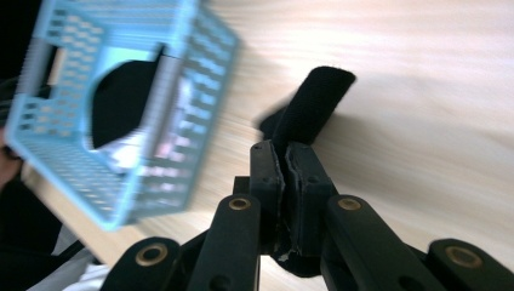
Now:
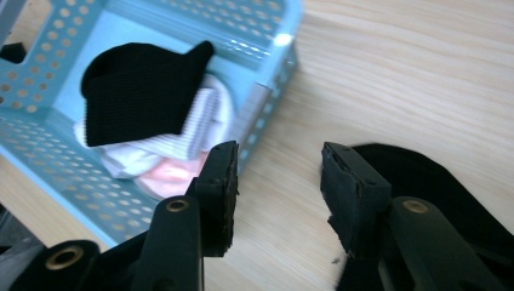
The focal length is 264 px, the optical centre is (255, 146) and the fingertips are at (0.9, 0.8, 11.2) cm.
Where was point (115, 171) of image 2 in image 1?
[115, 167]
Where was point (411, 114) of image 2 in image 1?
[342, 57]
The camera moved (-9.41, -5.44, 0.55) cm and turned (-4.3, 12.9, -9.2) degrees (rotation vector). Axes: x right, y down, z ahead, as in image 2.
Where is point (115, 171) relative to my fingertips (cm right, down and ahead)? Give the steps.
Match in image 1: (115, 167)
Lens distortion: small
Corrected for the turn = (115, 167) rotated by (4.3, -12.9, 9.2) degrees = (27, 117)
Disparity in x = 27 − 115 = -88 px
Pixels from centre = 27 − 255 = -228 px
Depth = (focal length × move right − pixels from centre × move ahead) ÷ disparity = (264 × (-9.41) − (-228) × 0.55) ÷ (-88) = (-2484.24 − (-125.4)) ÷ (-88) = -2358.84 ÷ (-88) = 26.8 cm
Right of the camera = (x − centre x) × depth ÷ focal length = (115 − 255) × 26.8 ÷ 264 = -14.2 cm
Down from the camera = (y − centre y) × depth ÷ focal length = (171 − 146) × 26.8 ÷ 264 = 2.5 cm
From the fingertips = (right, down, depth) − fingertips = (-14.2, 2.5, 26.8) − (0.9, 0.8, 11.2) = (-15.1, 1.7, 15.6) cm
Would the fingertips close on that exact spot? no
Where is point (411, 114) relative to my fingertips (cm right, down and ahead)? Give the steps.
Match in image 1: (342, 57)
Lens distortion: small
Corrected for the turn = (342, 57) rotated by (4.3, -12.9, 9.2) degrees = (295, 50)
Disparity in x = 295 − 411 = -116 px
Pixels from centre = 295 − 255 = 40 px
Depth = (focal length × move right − pixels from centre × move ahead) ÷ disparity = (264 × (-9.41) − 40 × 0.55) ÷ (-116) = (-2484.24 − 22) ÷ (-116) = -2506.24 ÷ (-116) = 21.6 cm
Right of the camera = (x − centre x) × depth ÷ focal length = (411 − 255) × 21.6 ÷ 264 = 12.8 cm
Down from the camera = (y − centre y) × depth ÷ focal length = (114 − 146) × 21.6 ÷ 264 = -2.6 cm
From the fingertips = (right, down, depth) − fingertips = (12.8, -2.6, 21.6) − (0.9, 0.8, 11.2) = (11.9, -3.4, 10.4) cm
Would the fingertips close on that exact spot? no
